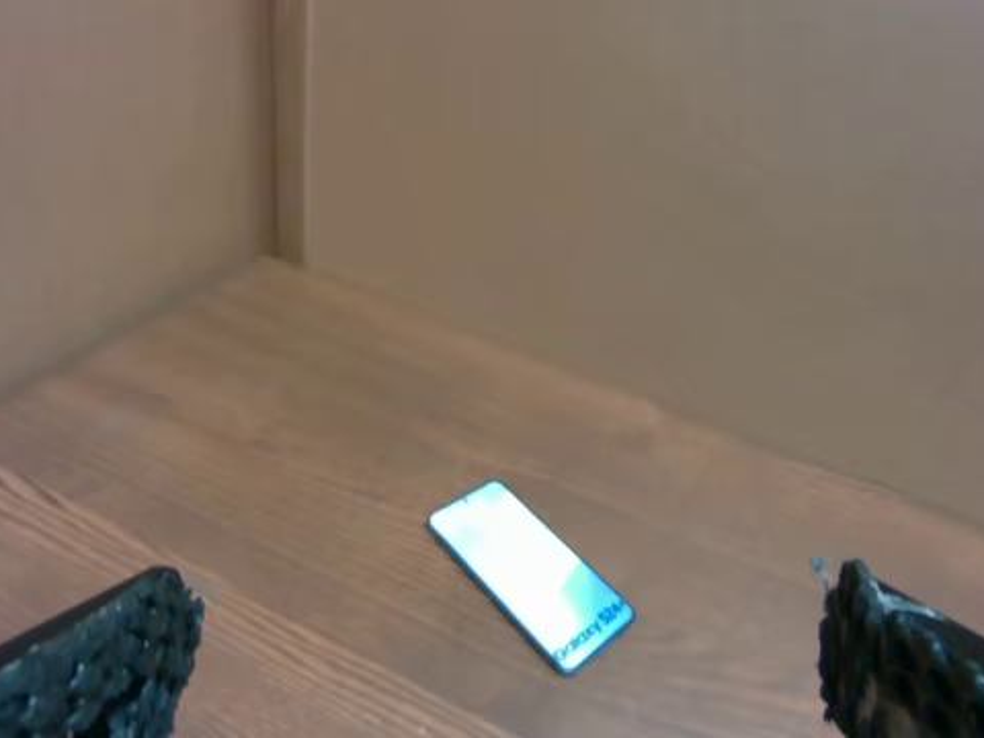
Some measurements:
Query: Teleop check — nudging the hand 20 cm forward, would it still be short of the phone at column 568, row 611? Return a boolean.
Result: true
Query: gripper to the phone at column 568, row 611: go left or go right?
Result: right
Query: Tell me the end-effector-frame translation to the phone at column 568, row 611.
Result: right 3.6 cm, down 29.0 cm and forward 27.9 cm
